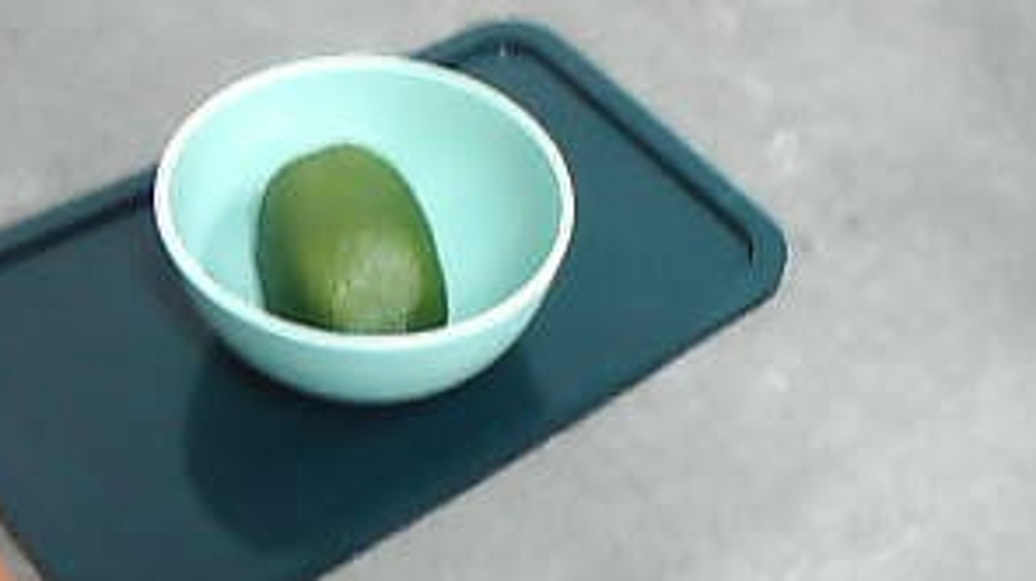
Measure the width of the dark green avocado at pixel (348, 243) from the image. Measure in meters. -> I'd say 0.053 meters.
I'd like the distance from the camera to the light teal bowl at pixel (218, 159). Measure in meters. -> About 0.491 meters from the camera.
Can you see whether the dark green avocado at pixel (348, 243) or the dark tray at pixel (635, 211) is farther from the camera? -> That's the dark tray.
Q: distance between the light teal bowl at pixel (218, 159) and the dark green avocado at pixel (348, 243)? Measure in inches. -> About 2.3 inches.
